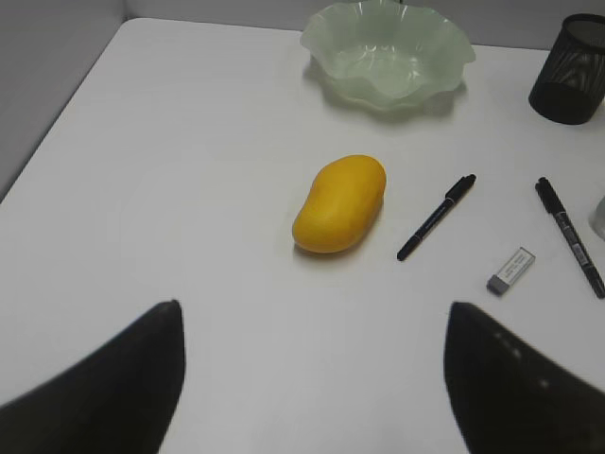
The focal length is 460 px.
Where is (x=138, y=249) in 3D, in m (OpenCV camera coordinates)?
(-0.146, 0.035, 0.415)

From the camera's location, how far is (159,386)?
10.3cm

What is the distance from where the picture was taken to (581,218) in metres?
0.47

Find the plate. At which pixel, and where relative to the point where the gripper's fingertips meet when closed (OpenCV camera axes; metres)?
[388,51], offset (0.115, -0.248, 0.517)

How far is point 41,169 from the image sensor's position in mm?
474

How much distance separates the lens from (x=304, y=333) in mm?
371

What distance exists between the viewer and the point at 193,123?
21.02 inches

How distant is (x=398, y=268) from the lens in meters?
0.42

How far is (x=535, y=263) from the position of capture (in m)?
0.43

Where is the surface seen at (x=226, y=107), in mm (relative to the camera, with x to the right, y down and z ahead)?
(-91, -123, 557)

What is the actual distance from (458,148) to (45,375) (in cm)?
45.1

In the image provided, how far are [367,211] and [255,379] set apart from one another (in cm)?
16.9

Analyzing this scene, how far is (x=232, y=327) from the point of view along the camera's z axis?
0.37m

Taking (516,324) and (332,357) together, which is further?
(516,324)

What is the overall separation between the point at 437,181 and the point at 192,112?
29.0cm

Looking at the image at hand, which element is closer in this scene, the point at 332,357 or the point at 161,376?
the point at 161,376

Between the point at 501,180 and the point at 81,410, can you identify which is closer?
the point at 81,410

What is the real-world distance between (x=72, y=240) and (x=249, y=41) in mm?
382
